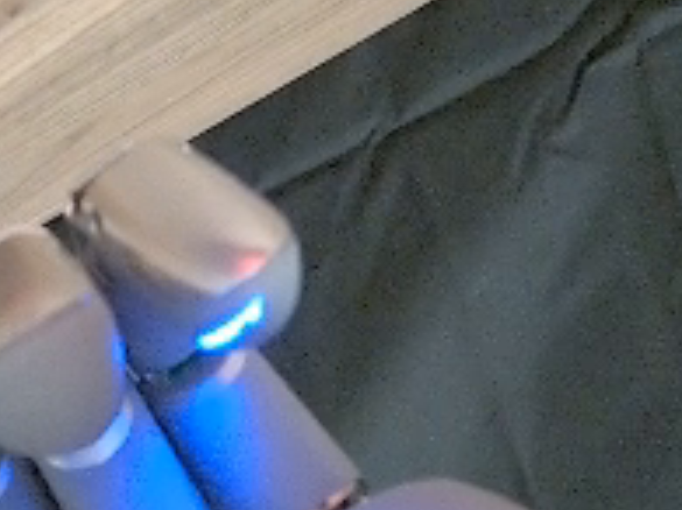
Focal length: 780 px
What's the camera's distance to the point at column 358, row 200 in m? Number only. 0.509
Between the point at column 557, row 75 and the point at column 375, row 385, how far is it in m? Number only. 0.174
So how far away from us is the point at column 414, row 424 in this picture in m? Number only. 0.495
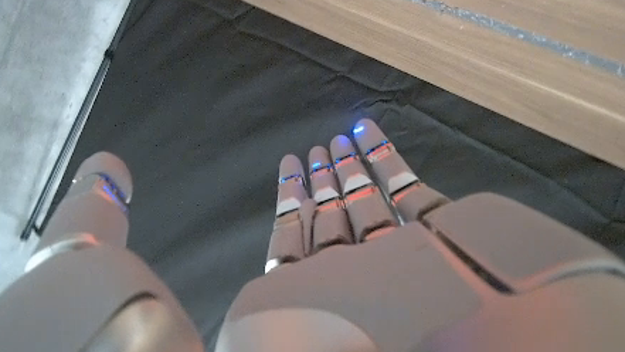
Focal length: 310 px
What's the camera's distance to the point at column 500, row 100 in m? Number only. 0.506
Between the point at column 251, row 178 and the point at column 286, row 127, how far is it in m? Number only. 0.122
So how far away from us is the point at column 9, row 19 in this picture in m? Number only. 0.583
